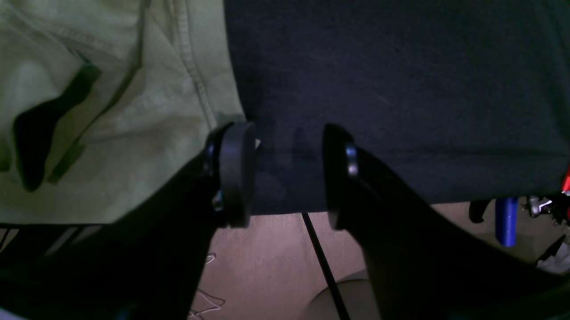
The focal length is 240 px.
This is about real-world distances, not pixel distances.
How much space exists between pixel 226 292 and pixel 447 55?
1.27 m

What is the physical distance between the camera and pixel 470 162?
0.21 m

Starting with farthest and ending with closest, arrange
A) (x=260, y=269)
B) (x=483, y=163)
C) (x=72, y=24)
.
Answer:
(x=260, y=269)
(x=483, y=163)
(x=72, y=24)

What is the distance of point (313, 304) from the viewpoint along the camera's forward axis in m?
1.27

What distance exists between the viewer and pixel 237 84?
155mm

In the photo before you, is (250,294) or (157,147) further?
(250,294)

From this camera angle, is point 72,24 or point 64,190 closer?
point 72,24

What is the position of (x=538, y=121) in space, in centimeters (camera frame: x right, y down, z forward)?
(22.1, -3.4, 20.9)

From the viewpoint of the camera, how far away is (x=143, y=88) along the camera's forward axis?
139mm

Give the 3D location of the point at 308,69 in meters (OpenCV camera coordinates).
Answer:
(0.015, -0.059, 0.159)

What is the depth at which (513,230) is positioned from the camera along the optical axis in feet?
1.05

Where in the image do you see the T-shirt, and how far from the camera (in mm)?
(111, 111), 140 mm

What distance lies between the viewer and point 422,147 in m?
0.20

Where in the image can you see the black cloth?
[401,88]

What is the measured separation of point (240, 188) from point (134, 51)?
0.10m

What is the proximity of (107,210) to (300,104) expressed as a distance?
0.15 m

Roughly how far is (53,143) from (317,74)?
158 millimetres

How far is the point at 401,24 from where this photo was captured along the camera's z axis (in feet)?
0.52

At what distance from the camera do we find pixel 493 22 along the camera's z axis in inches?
6.65
